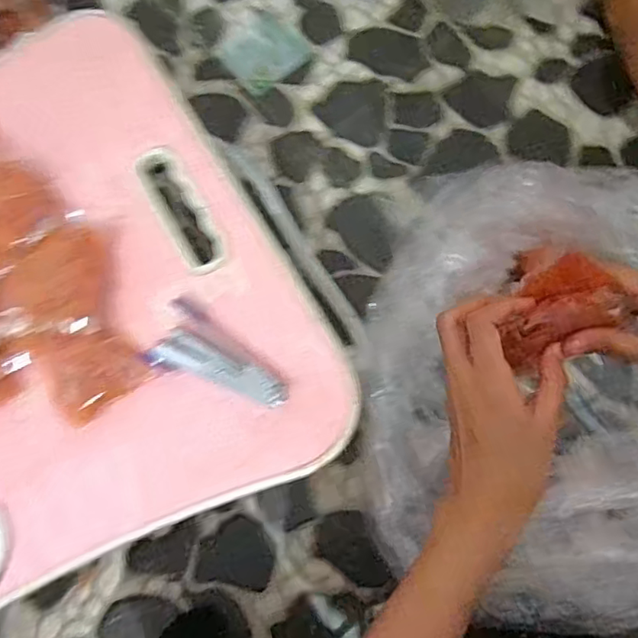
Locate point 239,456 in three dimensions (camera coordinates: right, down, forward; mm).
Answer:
(-52, 88, 372)

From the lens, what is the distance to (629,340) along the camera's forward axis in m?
0.343

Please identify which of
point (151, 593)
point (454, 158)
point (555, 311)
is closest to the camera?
point (555, 311)

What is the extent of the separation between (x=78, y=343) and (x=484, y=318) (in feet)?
0.830

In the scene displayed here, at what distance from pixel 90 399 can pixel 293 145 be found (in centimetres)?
39.8

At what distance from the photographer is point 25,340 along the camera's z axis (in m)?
0.357

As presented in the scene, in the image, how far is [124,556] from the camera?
579 millimetres

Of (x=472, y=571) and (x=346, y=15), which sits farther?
(x=346, y=15)

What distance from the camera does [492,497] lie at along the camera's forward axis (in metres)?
0.325

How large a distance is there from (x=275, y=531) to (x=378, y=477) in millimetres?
117

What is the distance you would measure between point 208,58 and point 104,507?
0.527 metres

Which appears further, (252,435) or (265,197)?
(265,197)

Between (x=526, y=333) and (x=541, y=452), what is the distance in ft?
0.222

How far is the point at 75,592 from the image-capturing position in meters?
0.581

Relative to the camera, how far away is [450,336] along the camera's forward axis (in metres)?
0.360

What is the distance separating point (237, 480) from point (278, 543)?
236 millimetres

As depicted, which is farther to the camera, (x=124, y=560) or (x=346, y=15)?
(x=346, y=15)

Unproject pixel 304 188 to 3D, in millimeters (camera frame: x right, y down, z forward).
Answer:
(-17, -150, 641)

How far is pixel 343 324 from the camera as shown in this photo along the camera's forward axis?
0.598 metres

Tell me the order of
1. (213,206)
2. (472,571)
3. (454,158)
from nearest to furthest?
(472,571)
(213,206)
(454,158)

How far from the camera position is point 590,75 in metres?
0.632

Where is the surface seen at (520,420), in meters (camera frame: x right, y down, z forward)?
(0.113, 0.056, 0.332)

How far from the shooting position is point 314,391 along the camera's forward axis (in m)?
0.361
